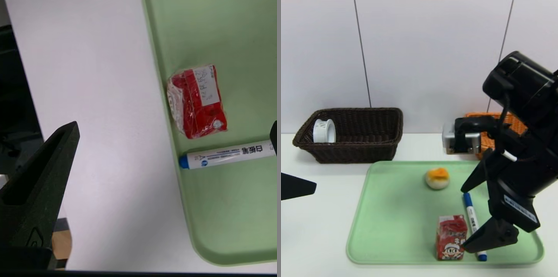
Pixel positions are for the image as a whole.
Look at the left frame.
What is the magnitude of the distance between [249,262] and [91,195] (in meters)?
0.19

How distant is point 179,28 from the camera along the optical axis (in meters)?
0.24

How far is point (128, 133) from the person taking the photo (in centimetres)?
26.7

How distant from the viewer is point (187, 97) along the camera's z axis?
0.16 meters

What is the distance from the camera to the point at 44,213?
3.20 inches

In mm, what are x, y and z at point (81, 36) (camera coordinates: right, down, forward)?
(-57, -105, 259)

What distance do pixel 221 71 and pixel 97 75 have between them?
0.413 ft

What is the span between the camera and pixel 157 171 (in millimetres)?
269

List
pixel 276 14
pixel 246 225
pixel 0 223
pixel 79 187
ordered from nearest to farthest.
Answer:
pixel 0 223 < pixel 276 14 < pixel 246 225 < pixel 79 187

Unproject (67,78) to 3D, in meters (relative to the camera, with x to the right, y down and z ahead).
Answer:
(-0.075, -0.063, 0.270)

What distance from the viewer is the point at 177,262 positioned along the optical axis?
0.28 meters

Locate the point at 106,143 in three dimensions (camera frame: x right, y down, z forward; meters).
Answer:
(-0.035, 0.006, 0.274)

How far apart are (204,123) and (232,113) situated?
0.10 meters

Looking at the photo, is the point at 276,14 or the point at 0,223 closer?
the point at 0,223

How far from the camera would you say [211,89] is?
156 mm

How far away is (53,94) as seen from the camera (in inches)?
10.85

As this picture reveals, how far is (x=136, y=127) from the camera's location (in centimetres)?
26.5

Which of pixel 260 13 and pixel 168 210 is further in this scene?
pixel 168 210

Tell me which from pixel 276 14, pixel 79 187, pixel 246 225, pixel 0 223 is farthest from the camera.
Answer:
pixel 79 187

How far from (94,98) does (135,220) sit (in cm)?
14.3

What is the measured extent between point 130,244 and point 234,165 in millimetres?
150

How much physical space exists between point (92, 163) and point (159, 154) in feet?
0.25

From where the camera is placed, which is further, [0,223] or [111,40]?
[111,40]
